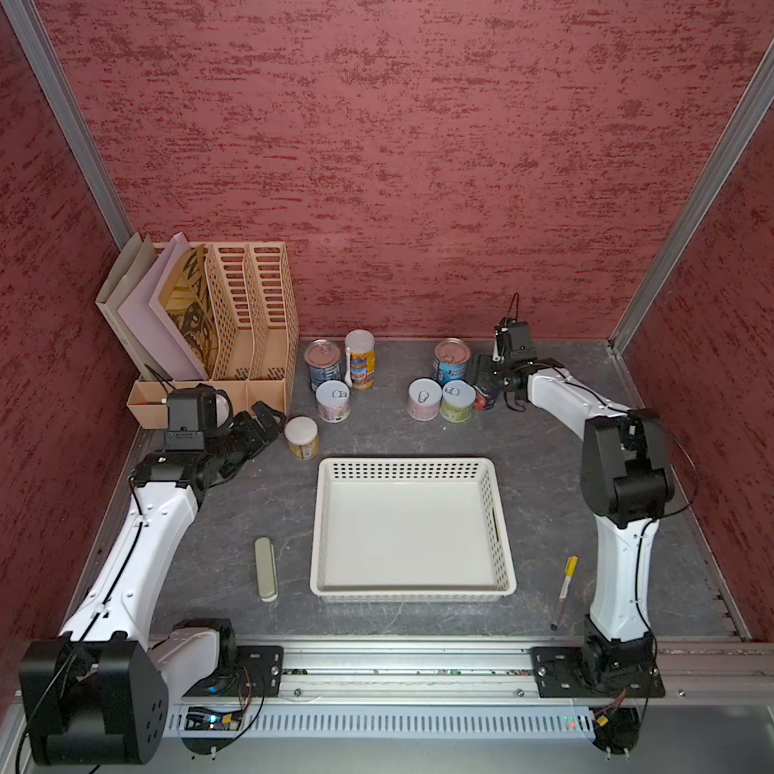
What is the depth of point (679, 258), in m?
1.038
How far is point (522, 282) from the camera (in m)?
1.125
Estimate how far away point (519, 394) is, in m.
0.794
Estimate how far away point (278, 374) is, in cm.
115.5
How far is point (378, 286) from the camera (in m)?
1.138
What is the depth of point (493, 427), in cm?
107.5
